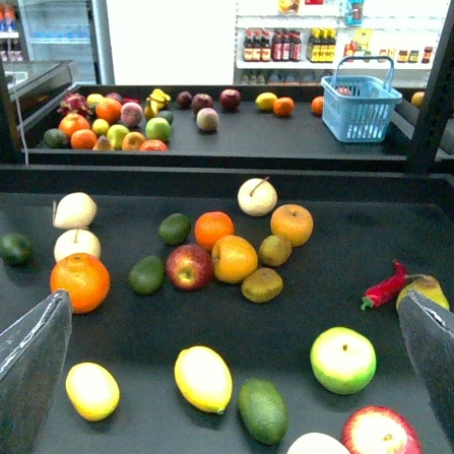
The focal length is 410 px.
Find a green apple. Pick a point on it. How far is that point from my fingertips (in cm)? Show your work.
Where the fingertips would meet: pixel (230, 306), depth ≈ 10.0 cm
Green apple: pixel (342, 360), depth ≈ 52.2 cm
Ahead = object depth − fingertip depth = 52.2 − 10.0 = 42.2 cm
Right of the fingertips ≈ 17.9 cm
Down from the fingertips ≈ 16.5 cm
Distance = √(ahead² + right² + down²) = √(42.2² + 17.9² + 16.5²) = 48.7 cm
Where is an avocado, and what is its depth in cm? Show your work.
Location: (262, 410)
Edges: (239, 411), (286, 411)
Apparent size = 286 − 239 = 47 px
True size ≈ 5.8 cm
Depth = focal length × true size ÷ apparent size = 410 × 5.8 ÷ 47 = 50.6 cm
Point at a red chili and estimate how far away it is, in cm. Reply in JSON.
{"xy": [384, 286], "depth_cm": 68.8}
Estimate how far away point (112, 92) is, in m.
1.787
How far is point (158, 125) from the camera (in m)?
1.351
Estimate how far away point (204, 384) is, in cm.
50.4
